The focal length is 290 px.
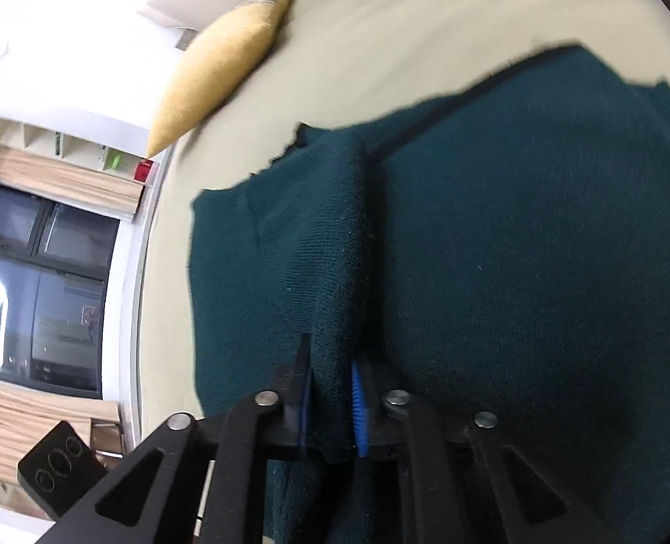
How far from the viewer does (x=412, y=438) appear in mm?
61

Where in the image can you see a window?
(37,278)

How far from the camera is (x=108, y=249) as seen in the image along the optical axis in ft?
6.49

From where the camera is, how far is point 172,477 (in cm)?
4.5

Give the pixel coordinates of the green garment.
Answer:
(522,251)

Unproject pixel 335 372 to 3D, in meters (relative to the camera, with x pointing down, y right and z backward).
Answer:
(0.038, 0.000, -0.102)

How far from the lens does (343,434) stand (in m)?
0.10

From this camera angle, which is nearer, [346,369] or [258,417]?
[258,417]

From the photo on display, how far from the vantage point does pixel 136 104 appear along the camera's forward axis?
1.41 m

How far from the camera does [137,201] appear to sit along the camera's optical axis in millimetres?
1991

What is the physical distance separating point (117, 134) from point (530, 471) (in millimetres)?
2450

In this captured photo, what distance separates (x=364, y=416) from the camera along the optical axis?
74 mm

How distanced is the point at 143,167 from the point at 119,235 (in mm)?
645

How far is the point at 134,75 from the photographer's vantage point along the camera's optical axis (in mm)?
1247

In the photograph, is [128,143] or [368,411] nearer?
[368,411]

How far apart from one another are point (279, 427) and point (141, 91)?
2300 millimetres

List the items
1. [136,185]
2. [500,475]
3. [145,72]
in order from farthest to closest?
[136,185]
[145,72]
[500,475]

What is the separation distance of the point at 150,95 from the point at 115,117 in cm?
30.2

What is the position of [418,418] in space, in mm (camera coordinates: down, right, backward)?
(39, 22, -67)
